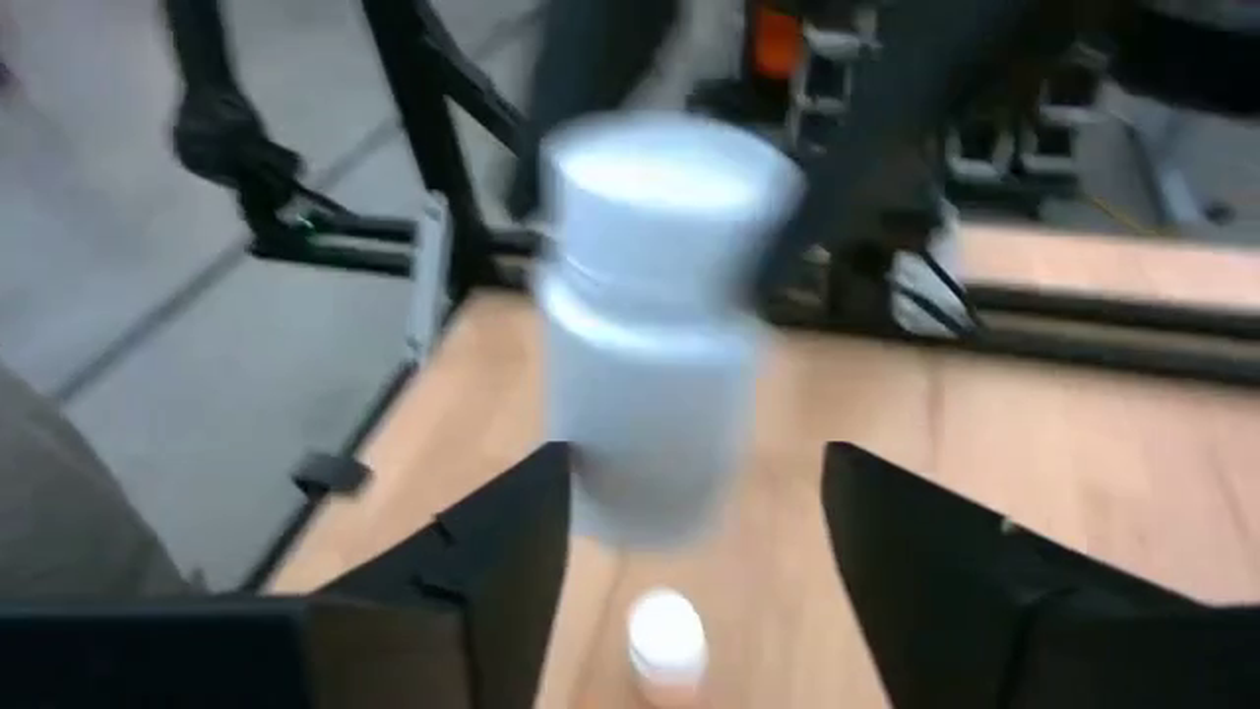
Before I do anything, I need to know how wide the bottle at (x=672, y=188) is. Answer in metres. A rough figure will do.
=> Edge to edge, the bottle at (x=672, y=188) spans 0.04 m.
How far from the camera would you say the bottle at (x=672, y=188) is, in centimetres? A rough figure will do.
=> In this image, the depth of the bottle at (x=672, y=188) is roughly 9 cm.
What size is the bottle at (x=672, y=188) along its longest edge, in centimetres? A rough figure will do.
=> Judging from the image, the bottle at (x=672, y=188) is about 8 cm long.
